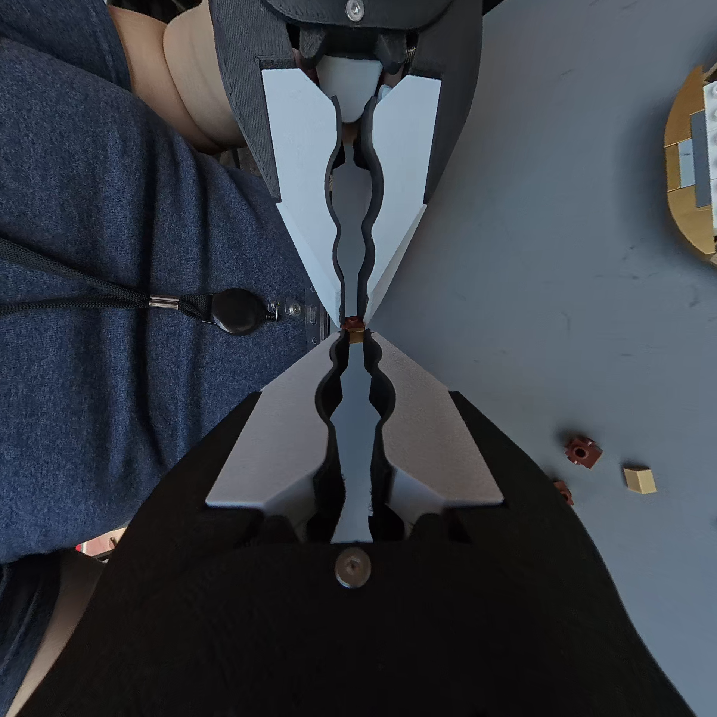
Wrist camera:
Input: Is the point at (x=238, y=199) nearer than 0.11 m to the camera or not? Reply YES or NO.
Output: NO
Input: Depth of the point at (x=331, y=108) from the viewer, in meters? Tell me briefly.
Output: The camera is separated from the point at (x=331, y=108) by 0.109 m.
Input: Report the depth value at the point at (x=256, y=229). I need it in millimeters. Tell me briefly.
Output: The point at (x=256, y=229) is at a depth of 225 mm.
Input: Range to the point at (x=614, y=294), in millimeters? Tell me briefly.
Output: The distance between the lens and the point at (x=614, y=294) is 124 mm.
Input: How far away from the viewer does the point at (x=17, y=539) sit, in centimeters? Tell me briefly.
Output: The point at (x=17, y=539) has a depth from the camera of 18.1 cm.
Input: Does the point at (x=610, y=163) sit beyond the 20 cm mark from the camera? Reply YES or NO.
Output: NO
